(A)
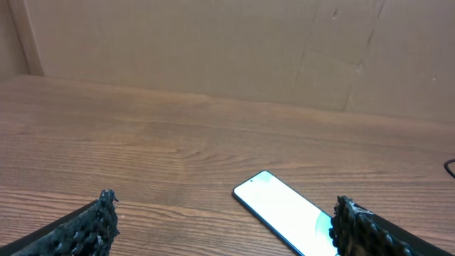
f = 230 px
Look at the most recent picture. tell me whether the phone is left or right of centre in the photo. right
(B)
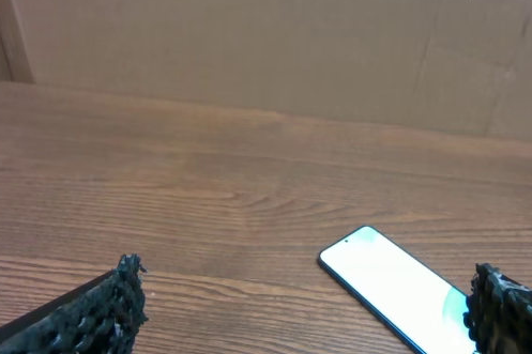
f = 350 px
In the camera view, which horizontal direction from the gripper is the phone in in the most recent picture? right
